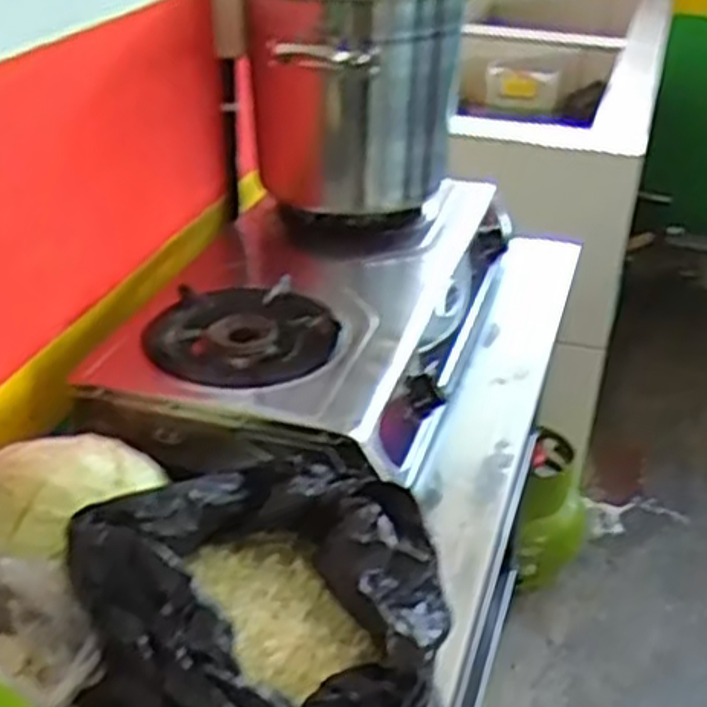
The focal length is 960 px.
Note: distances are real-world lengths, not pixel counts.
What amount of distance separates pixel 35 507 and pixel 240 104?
687 mm

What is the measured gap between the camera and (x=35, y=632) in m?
0.76

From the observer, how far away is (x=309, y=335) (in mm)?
1041

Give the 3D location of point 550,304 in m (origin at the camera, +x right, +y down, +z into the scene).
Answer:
(0.303, -0.075, 1.477)

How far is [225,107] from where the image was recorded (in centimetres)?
130.5

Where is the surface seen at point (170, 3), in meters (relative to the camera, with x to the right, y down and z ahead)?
(-0.206, -0.393, 1.098)

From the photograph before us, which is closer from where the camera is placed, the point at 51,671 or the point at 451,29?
the point at 51,671

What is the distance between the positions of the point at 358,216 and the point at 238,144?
0.21 metres

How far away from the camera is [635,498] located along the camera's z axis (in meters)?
2.22

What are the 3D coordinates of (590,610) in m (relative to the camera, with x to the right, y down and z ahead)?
(0.466, 0.505, 1.861)

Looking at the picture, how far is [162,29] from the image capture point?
1106 mm

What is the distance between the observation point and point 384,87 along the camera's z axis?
46.24 inches

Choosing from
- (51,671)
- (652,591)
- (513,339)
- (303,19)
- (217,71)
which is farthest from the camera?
(652,591)

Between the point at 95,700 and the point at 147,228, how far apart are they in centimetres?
69.1

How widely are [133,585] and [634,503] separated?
1704 mm

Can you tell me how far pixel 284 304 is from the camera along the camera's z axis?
3.517ft

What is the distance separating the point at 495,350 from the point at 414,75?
43.5cm

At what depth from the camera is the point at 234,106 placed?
4.267 feet

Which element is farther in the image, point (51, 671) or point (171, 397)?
point (171, 397)

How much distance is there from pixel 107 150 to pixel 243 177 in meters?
0.26

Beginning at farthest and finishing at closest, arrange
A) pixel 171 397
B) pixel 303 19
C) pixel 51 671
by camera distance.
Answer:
pixel 303 19 → pixel 171 397 → pixel 51 671

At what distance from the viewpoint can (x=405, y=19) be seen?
1.12 metres

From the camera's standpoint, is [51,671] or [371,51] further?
[371,51]
